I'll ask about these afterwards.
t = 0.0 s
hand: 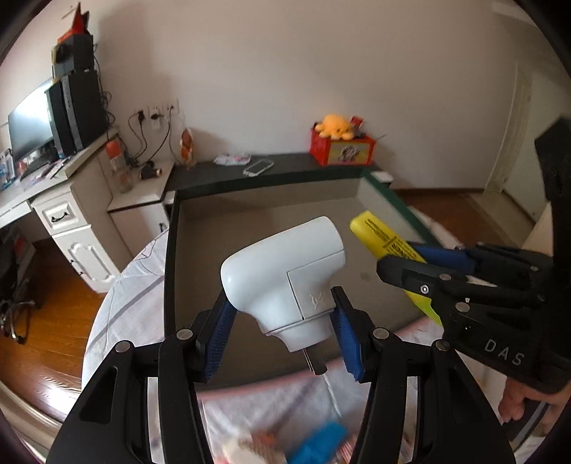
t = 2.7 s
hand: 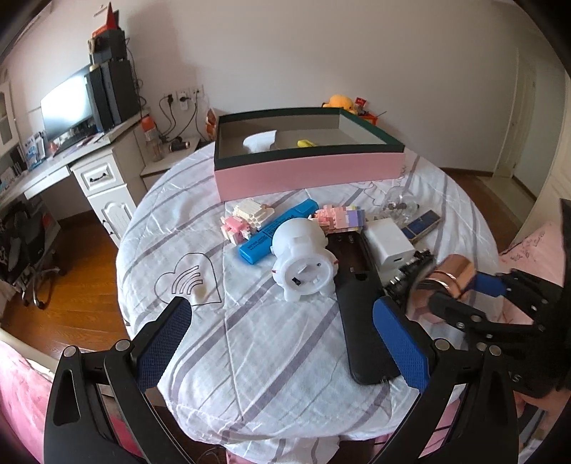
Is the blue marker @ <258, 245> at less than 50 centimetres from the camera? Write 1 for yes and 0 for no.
1

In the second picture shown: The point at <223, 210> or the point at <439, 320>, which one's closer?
The point at <439, 320>

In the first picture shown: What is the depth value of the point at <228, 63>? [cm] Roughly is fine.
81 centimetres

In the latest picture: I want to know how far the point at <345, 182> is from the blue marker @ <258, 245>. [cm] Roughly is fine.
17 centimetres

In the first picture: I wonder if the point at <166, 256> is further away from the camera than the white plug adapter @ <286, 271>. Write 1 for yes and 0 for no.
1

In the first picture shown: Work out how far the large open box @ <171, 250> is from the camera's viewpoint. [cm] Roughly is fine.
20 centimetres

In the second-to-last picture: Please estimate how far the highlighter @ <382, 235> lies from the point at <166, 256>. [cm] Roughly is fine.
19 centimetres

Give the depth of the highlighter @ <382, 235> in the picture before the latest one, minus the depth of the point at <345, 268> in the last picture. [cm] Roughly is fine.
-4 centimetres

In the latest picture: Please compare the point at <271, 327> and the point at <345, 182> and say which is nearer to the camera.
The point at <271, 327>

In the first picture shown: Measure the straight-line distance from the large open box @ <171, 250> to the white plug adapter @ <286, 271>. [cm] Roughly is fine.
16 centimetres

